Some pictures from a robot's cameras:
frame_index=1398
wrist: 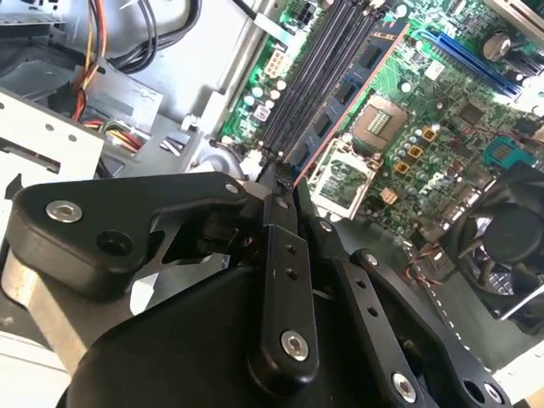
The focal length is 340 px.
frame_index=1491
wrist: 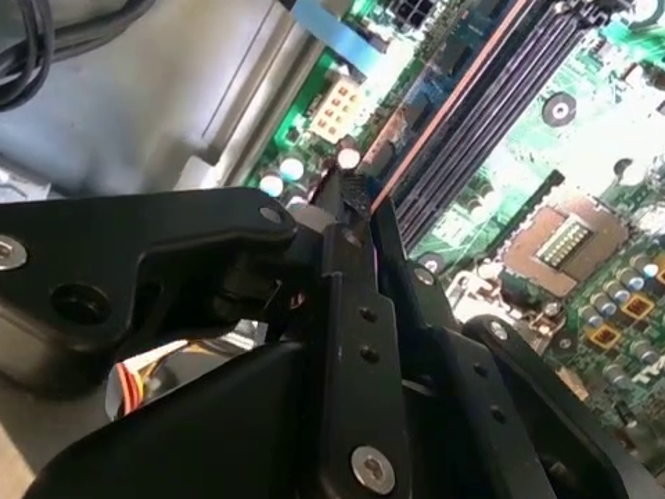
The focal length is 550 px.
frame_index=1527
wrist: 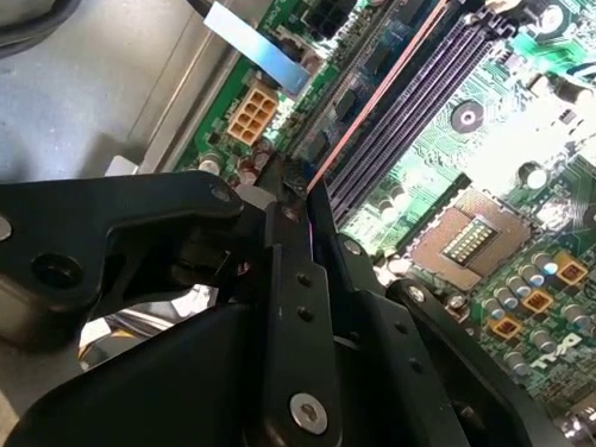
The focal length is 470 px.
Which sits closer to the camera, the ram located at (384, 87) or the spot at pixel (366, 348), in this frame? the spot at pixel (366, 348)
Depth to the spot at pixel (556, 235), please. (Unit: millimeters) roughly 202mm
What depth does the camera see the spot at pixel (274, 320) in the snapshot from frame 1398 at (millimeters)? roughly 67mm
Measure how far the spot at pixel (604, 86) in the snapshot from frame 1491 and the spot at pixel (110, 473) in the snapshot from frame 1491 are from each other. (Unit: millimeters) roughly 192mm
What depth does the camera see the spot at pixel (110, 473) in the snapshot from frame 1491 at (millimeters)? roughly 57mm
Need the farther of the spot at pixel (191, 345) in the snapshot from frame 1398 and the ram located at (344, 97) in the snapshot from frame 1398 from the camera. the ram located at (344, 97) in the snapshot from frame 1398
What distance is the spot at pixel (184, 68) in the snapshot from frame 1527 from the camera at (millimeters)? roughly 175mm
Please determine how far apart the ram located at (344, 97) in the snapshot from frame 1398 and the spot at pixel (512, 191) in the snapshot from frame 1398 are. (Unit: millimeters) roughly 193mm
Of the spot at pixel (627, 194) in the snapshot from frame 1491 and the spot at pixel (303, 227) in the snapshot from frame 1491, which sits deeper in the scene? the spot at pixel (627, 194) in the snapshot from frame 1491
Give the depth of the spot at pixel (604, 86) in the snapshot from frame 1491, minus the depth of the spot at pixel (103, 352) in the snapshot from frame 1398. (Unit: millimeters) 133mm
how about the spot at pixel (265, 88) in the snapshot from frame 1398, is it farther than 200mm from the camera yep
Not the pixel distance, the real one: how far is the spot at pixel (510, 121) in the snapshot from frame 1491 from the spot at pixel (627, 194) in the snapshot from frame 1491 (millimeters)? roughly 60mm
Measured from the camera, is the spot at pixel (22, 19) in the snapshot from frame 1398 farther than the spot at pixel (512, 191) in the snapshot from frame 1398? nope
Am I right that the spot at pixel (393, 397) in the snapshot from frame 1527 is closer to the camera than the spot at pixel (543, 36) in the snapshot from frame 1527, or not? yep
